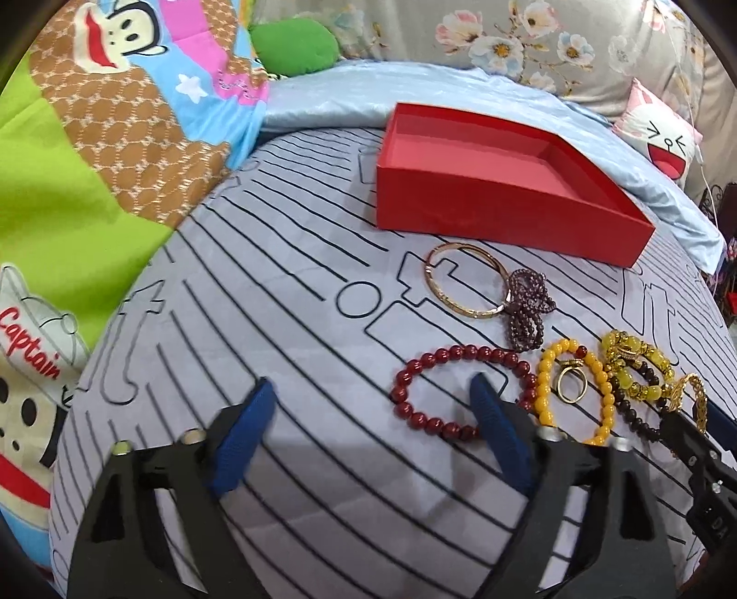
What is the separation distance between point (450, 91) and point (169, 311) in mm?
649

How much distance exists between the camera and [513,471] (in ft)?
0.207

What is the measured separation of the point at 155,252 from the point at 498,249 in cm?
27.4

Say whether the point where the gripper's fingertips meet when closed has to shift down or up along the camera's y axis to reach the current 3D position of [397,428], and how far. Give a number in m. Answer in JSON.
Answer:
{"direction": "down", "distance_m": 0.021}

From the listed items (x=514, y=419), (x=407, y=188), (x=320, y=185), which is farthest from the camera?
(x=320, y=185)

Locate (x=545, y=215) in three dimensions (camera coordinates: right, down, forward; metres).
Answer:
(0.122, -0.058, 0.162)

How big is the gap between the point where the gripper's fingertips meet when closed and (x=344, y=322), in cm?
3.2

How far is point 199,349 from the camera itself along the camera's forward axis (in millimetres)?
135

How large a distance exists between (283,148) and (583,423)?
40.0 centimetres

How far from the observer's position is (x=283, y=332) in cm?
14.4

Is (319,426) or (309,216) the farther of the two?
(309,216)

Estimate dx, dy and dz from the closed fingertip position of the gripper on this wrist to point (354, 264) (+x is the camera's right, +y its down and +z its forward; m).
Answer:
(-0.009, -0.057, 0.047)

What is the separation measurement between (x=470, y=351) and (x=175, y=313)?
175mm

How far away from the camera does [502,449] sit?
0.245 ft

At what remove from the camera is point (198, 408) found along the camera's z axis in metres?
0.114

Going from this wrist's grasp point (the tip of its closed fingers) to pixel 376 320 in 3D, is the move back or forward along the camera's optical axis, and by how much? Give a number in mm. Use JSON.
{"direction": "forward", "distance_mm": 19}

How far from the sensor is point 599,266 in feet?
0.587

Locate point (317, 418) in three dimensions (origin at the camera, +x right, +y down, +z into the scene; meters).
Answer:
(-0.023, 0.053, 0.116)

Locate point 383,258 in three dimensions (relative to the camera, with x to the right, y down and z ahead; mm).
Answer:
(9, -27, 181)

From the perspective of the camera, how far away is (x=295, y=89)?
1.458 ft

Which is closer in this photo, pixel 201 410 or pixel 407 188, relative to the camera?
pixel 201 410

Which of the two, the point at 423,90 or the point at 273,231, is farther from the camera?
the point at 423,90

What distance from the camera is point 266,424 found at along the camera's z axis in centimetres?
9.6

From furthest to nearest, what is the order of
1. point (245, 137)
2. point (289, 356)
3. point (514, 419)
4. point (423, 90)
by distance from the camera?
point (423, 90) → point (245, 137) → point (289, 356) → point (514, 419)

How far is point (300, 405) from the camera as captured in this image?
0.120m

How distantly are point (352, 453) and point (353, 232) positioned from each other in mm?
144

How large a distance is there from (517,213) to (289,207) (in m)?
0.176
